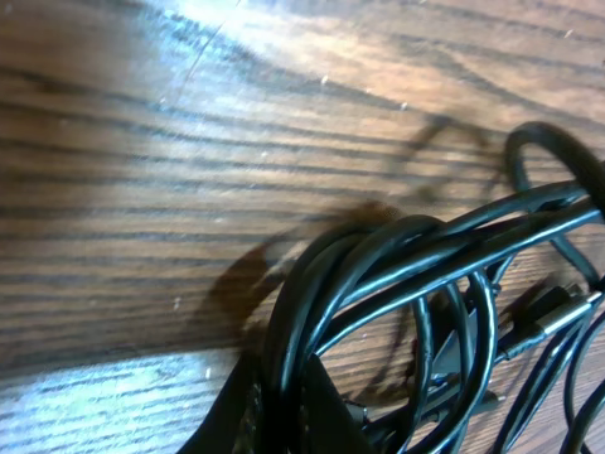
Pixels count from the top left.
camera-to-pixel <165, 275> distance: 9 cm
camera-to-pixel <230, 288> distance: 10 cm
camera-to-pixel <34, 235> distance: 7 cm
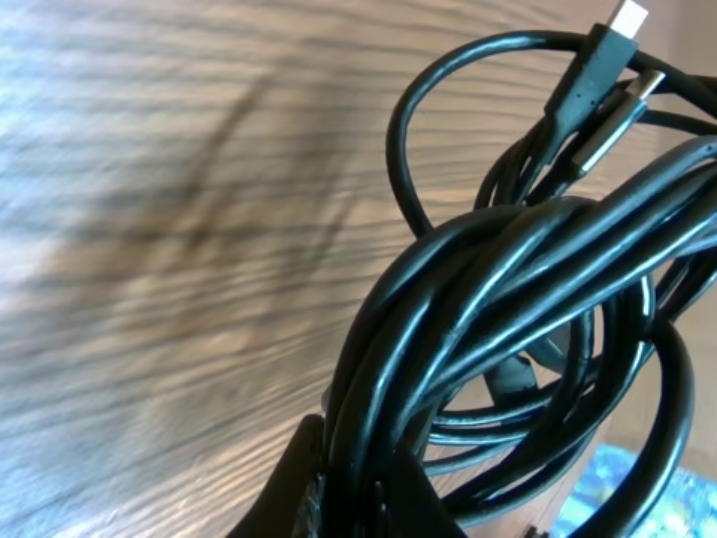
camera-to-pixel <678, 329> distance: 77 cm
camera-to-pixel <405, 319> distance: 8 cm
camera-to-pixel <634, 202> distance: 9 cm
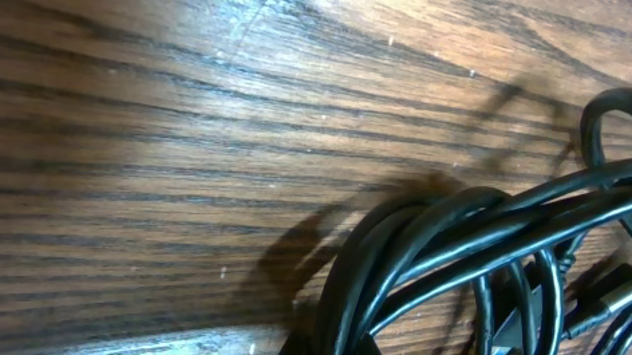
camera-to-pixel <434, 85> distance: 10 cm
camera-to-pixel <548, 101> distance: 11 cm
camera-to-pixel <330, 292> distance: 9 cm
